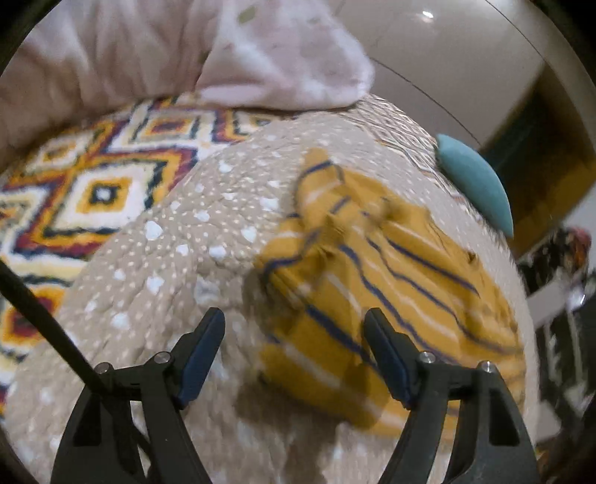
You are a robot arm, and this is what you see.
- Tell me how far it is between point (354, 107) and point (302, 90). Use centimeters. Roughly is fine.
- Close to 41 cm.
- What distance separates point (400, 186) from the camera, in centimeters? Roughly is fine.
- Estimated at 36 cm.
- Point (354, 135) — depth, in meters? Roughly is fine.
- Its depth is about 0.41 m.
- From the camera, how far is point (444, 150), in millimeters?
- Depth: 587 mm.
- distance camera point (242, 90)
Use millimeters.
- 273 mm.
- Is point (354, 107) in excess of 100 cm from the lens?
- no
